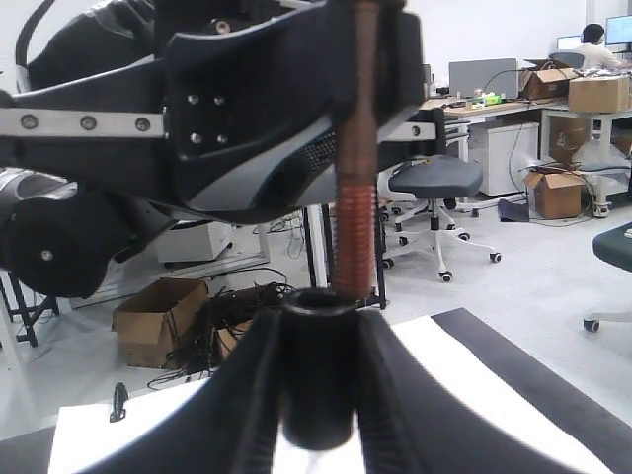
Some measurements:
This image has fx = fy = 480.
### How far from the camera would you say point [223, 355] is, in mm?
1964 mm

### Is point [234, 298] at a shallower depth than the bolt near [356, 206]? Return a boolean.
false

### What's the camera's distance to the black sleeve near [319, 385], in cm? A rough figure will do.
11 cm

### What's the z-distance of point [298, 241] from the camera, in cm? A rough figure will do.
342 cm

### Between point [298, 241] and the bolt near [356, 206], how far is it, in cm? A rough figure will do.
332 cm

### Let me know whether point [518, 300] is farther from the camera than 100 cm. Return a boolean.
true

